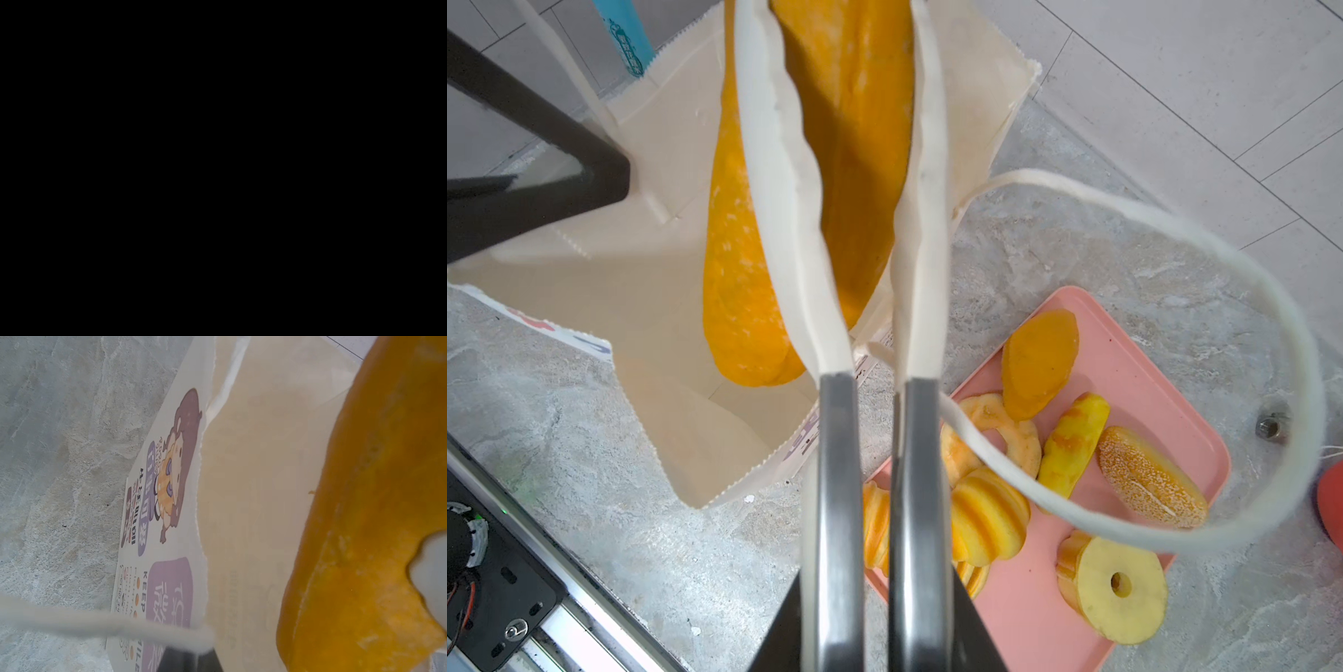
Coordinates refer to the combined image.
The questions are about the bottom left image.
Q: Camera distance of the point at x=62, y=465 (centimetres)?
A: 29.5 cm or so.
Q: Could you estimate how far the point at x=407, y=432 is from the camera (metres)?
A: About 0.063 m.
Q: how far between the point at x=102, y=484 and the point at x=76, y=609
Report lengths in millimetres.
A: About 147 mm apart.
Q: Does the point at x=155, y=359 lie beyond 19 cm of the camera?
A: Yes
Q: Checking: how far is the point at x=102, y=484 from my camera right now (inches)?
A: Somewhere near 12.5 in.
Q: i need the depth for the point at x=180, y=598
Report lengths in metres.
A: Somewhere near 0.106 m.
